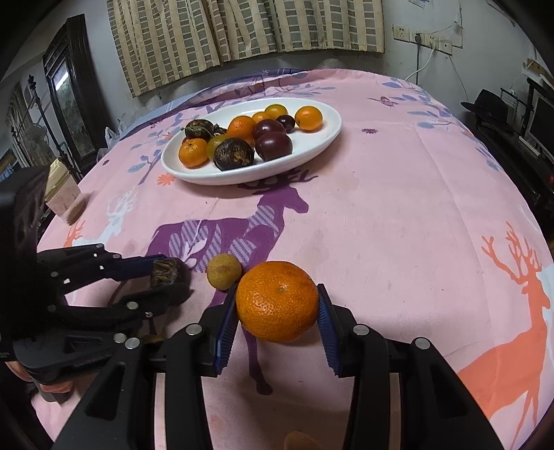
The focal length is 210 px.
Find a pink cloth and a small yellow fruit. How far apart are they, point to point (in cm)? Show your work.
Pink cloth: at (393, 217), depth ≈ 16.4 cm
Small yellow fruit: at (224, 271), depth ≈ 14.1 cm
Offset in the image plane ≈ 14.2 cm
Depth offset = 16.4 - 14.1 = 2.3 cm
Total distance = √(offset in the image plane² + depth offset²) = √(14.2² + 2.3²) = 14.4 cm
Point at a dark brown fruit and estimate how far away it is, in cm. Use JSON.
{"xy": [274, 146], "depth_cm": 20.4}
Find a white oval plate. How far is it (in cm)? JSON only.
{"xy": [262, 169], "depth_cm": 18.6}
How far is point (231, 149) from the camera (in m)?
0.207
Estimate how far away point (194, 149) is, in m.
0.240
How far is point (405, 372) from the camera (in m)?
0.060
